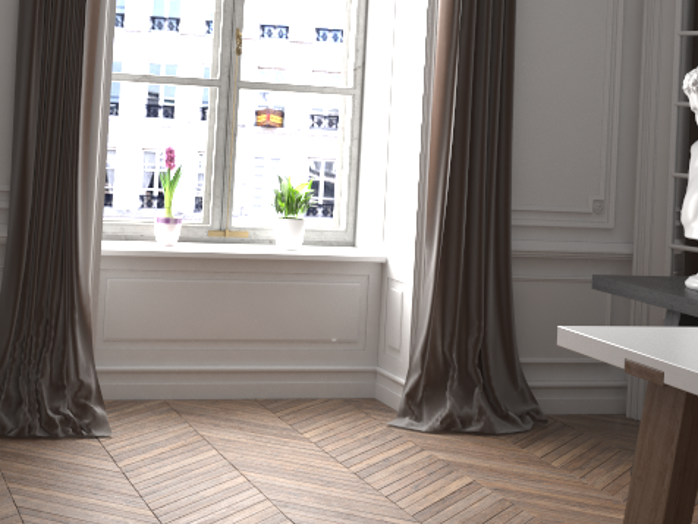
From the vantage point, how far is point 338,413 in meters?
6.15

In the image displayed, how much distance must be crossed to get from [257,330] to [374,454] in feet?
3.47

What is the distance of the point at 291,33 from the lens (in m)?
9.38

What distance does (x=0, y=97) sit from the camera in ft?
17.5

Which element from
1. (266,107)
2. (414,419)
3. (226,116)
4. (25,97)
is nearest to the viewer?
(25,97)

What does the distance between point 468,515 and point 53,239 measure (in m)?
2.01

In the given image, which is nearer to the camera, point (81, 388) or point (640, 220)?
point (81, 388)

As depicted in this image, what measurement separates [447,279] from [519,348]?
579mm

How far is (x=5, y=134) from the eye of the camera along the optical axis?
211 inches

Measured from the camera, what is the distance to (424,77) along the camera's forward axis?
606cm

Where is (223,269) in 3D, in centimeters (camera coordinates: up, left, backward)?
(-4, 59, -617)

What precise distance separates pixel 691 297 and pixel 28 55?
279cm

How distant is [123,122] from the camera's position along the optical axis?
912 centimetres

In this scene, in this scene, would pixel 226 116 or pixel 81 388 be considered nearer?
pixel 81 388

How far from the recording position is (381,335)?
648 cm

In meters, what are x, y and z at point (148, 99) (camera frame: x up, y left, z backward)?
(1.15, 1.43, -9.15)

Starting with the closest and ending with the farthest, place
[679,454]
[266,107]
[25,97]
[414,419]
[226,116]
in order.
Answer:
[679,454] → [25,97] → [414,419] → [226,116] → [266,107]

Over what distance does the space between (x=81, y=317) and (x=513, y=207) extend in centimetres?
214

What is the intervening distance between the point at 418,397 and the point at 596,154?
1.49m

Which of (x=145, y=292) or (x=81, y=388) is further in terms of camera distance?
(x=145, y=292)

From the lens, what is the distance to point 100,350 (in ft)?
19.7

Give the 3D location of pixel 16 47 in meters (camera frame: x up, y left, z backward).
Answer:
(0.88, 1.39, -5.28)

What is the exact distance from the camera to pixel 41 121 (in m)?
5.33
